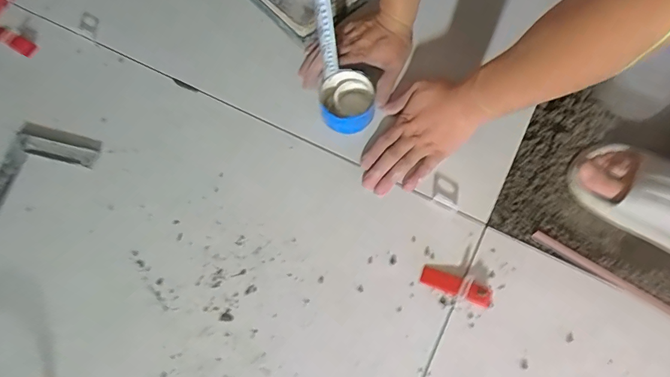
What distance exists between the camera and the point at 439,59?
0.785 meters

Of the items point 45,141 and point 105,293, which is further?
point 45,141

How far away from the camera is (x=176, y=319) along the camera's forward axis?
1.598 feet

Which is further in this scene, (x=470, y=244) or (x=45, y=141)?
(x=45, y=141)

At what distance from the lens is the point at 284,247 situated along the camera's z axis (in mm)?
505

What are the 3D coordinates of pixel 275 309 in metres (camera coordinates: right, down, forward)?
(-0.072, 0.148, 0.482)

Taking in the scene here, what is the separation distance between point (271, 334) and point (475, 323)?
0.244 meters

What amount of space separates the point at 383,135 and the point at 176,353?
375 mm

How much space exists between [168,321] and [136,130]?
27.2cm

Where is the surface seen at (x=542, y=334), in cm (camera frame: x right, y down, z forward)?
(24.4, 17.1, 45.4)

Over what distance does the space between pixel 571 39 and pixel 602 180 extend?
0.259m

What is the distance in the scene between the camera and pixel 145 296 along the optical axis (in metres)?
0.494

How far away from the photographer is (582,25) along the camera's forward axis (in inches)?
11.11

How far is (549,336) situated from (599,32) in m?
0.342

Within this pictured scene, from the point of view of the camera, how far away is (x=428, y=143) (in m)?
0.506

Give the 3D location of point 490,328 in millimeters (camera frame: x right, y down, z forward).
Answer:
(184, 165, 460)

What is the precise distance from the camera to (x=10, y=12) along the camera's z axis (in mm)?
642

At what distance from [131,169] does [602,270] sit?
2.065 ft

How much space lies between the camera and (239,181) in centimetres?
54.1

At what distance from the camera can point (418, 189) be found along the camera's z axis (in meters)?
0.518
